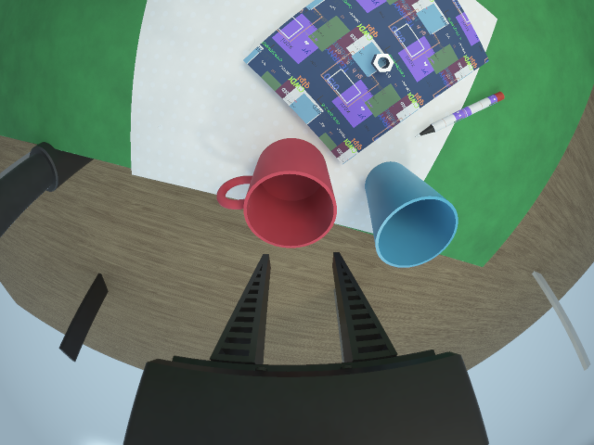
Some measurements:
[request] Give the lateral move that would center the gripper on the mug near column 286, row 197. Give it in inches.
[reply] left: 0.6 inches
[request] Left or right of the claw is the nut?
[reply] right
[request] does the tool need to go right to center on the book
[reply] yes
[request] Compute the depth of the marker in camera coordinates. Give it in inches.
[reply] about 9.2 inches
